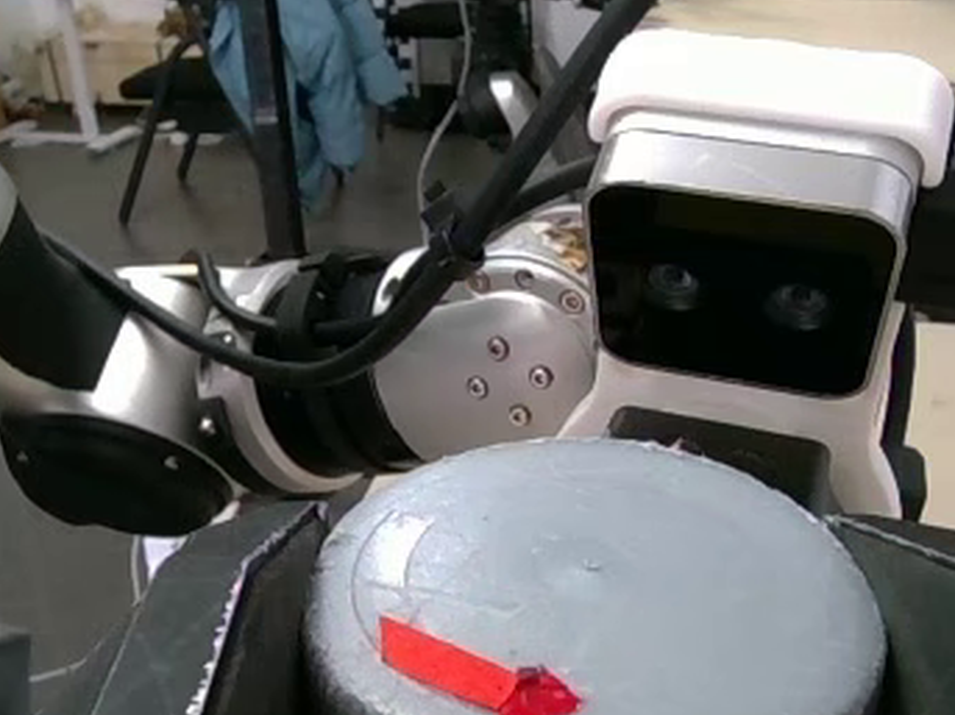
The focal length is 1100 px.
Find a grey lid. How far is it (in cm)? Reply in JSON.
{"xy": [711, 624], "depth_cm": 8.5}
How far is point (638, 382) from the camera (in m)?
0.174
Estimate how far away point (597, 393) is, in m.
0.182
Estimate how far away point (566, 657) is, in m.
0.081
